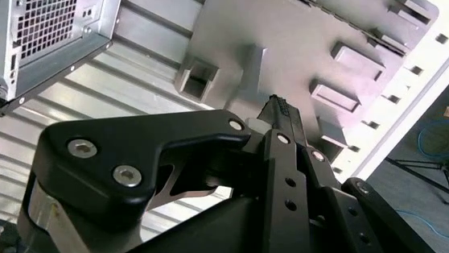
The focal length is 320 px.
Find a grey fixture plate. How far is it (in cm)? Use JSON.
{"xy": [244, 14], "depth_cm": 32.5}
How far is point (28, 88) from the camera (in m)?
0.226
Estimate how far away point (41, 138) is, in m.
0.074
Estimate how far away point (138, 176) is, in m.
0.076
